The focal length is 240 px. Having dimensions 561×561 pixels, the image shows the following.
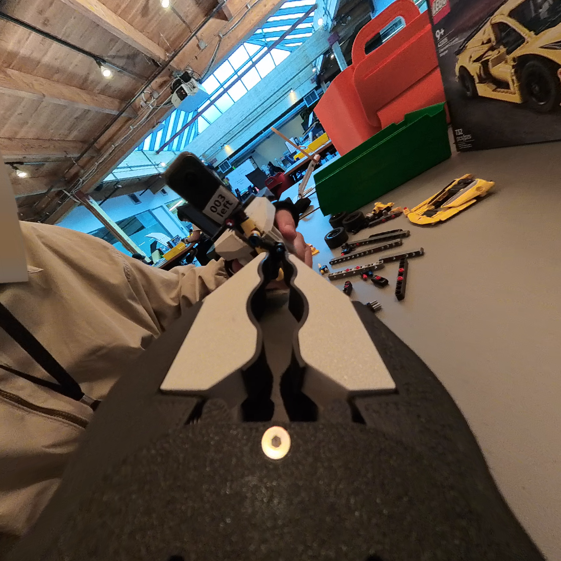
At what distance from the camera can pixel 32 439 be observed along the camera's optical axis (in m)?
0.27

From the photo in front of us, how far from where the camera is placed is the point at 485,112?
387mm

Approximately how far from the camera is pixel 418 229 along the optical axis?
347mm

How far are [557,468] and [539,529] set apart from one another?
0.094 ft

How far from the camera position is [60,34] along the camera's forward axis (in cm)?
276.0

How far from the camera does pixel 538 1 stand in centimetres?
26.6

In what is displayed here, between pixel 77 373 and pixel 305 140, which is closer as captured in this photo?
pixel 77 373

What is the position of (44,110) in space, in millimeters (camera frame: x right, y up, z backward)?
(-3379, 2442, -3371)

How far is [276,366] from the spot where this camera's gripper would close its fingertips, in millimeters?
176

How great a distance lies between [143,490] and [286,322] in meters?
0.31

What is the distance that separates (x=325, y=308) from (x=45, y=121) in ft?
18.15

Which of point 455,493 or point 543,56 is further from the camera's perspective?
point 543,56

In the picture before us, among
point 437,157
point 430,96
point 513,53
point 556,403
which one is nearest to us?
point 556,403

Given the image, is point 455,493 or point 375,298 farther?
point 375,298

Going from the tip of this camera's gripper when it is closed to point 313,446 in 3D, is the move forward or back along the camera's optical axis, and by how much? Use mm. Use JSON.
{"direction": "back", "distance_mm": 103}

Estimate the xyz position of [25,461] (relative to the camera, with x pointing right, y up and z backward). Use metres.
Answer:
(-0.281, -0.199, -0.259)

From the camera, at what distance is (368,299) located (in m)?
0.28

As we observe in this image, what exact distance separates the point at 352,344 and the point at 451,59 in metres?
0.57

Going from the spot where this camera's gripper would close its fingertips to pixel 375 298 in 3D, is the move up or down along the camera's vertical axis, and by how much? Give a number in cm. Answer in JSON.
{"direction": "down", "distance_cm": 3.7}

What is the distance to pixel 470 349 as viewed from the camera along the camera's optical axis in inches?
6.92

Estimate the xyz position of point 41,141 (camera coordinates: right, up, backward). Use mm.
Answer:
(-3861, 2241, -3805)

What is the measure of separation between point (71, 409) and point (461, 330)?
1.489ft

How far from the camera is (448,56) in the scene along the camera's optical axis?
396 millimetres

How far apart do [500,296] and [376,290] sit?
0.376 feet

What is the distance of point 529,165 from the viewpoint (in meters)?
0.32

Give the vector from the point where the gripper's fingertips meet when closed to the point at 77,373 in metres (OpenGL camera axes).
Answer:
(-0.283, -0.146, -0.177)

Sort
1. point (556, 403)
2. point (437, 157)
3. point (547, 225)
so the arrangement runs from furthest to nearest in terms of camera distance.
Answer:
point (437, 157), point (547, 225), point (556, 403)
